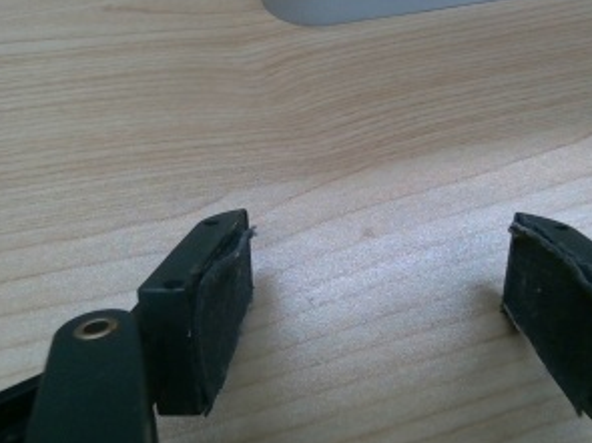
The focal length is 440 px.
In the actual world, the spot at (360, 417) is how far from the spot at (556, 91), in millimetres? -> 119 millimetres
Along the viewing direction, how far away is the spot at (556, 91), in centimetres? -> 13.5 centimetres
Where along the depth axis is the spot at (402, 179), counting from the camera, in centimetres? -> 12.3 centimetres
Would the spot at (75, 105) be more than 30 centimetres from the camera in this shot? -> no
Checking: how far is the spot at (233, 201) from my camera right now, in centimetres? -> 12.5 centimetres
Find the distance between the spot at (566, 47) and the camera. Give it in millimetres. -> 144 millimetres
